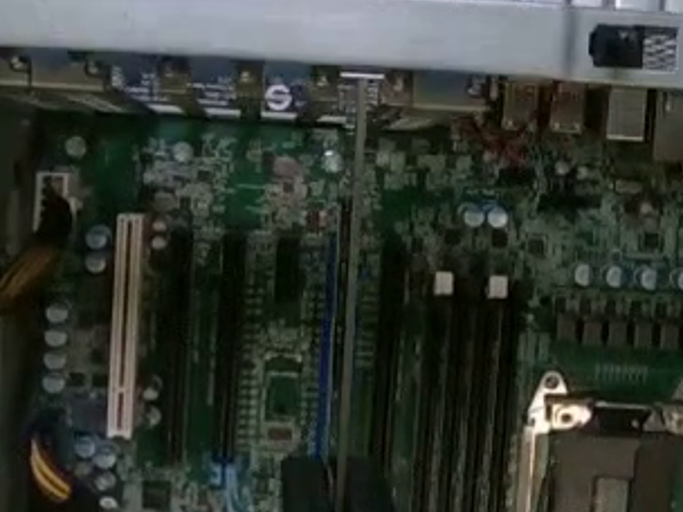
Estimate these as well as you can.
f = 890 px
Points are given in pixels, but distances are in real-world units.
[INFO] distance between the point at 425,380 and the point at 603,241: 8.9 cm
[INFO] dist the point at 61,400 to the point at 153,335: 4.5 cm
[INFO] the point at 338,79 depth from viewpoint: 22.0 cm
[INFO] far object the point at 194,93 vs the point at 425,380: the point at 425,380
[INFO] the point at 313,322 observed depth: 35.2 cm
